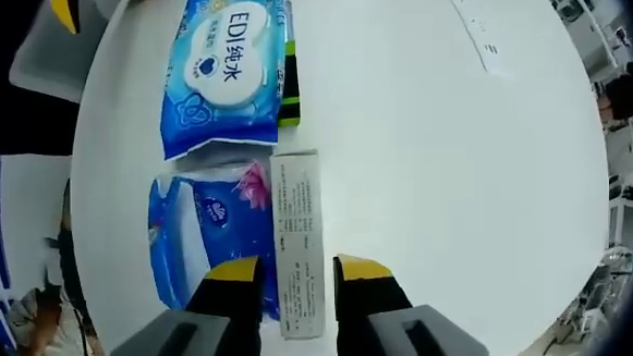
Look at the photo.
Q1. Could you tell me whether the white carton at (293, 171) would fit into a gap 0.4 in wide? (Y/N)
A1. N.

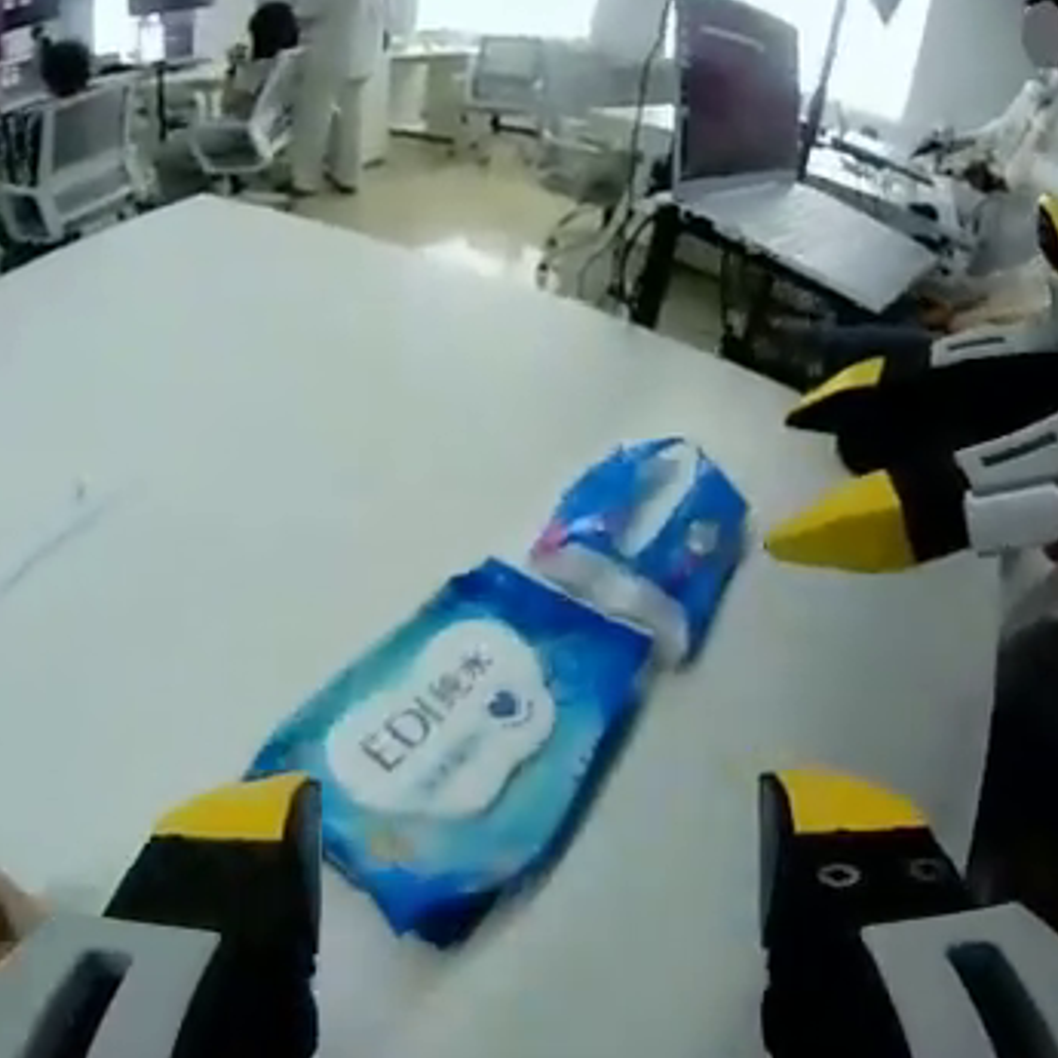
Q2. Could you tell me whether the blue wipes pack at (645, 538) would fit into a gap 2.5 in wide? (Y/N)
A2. N.

